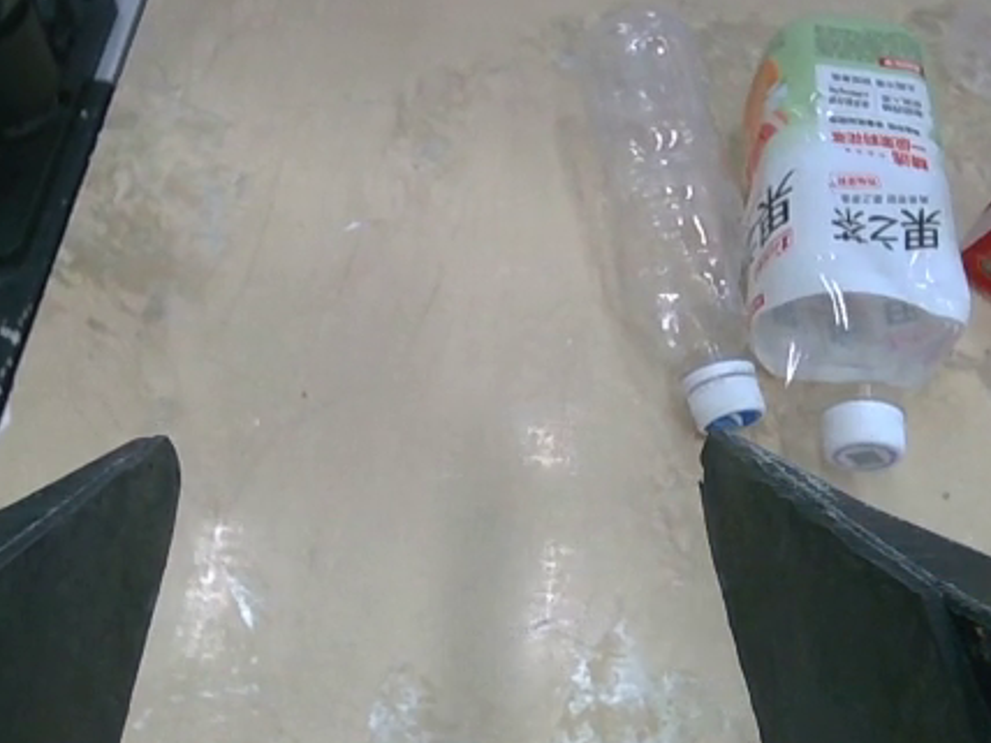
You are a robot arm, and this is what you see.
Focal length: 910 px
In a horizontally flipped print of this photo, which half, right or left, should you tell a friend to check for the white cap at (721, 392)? left
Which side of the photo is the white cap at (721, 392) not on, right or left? left
